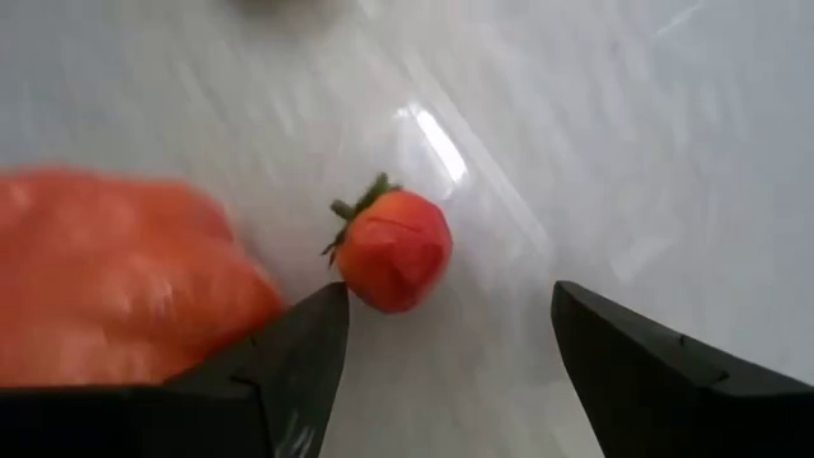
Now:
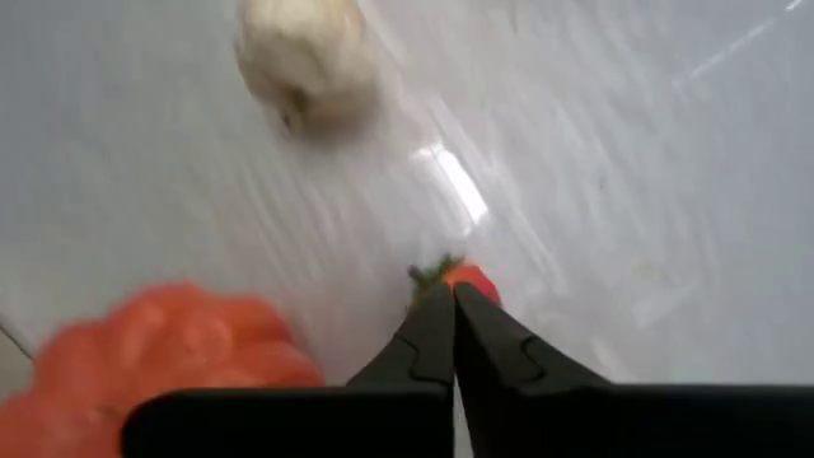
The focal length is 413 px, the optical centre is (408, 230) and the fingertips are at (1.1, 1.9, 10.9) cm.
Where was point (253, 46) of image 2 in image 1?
out of view
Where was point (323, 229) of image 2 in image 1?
[278, 120]
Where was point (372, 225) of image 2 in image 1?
[339, 123]
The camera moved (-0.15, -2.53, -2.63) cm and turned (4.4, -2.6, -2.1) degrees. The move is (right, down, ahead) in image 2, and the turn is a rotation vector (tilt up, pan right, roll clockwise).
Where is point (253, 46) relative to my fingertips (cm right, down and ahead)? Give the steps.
Same point in image 1: out of view, so can't triangulate
Estimated depth ≈ 12.9 cm
Right of the camera = (x - centre x) · depth / focal length = (253 - 408) · 12.9 / 413 = -4.8 cm
Down from the camera = (y - centre y) · depth / focal length = (46 - 230) · 12.9 / 413 = -5.7 cm
Offset = (right, down, depth) - fingertips = (-4.8, -5.7, 12.9) - (1.1, 1.9, 10.9) = (-5.9, -7.6, 2.0) cm
Between the fingers? no
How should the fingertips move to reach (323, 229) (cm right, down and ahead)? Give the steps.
Same point in image 1: (278, 120)
Lens distortion: small
With the camera's turn undone = (278, 120) rotated by (-4.4, 2.6, 2.1) degrees = (304, 150)
Disparity in y = 150 - 229 = -79 px
Pixels from centre = 150 - 230 = -80 px
Depth = (focal length · move down - pixels from centre · move ahead) / disparity = (413 · (-2.53) - (-80) · (-2.63)) / (-79) = (-1044.89 - 210.4) / (-79) = -1255.29 / (-79) = 15.9 cm
Right of the camera = (x - centre x) · depth / focal length = (323 - 408) · 15.9 / 413 = -3.3 cm
Down from the camera = (y - centre y) · depth / focal length = (229 - 230) · 15.9 / 413 = 0.0 cm
Offset = (right, down, depth) - fingertips = (-3.3, 0.0, 15.9) - (1.1, 1.9, 10.9) = (-4.4, -1.9, 5.0) cm
Between the fingers? no
